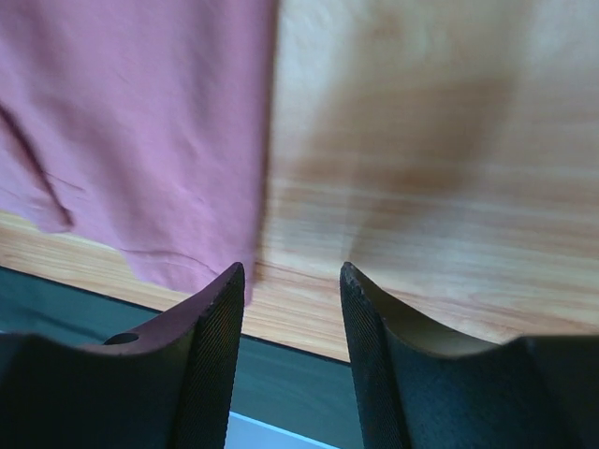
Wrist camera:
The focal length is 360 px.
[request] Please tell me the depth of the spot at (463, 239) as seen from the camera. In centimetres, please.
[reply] 12.4
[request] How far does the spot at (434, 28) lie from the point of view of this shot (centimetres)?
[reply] 8.8
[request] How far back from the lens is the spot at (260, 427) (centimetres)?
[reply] 30.7
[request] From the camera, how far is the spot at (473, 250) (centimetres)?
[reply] 12.6
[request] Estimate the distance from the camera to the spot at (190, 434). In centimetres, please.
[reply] 7.7
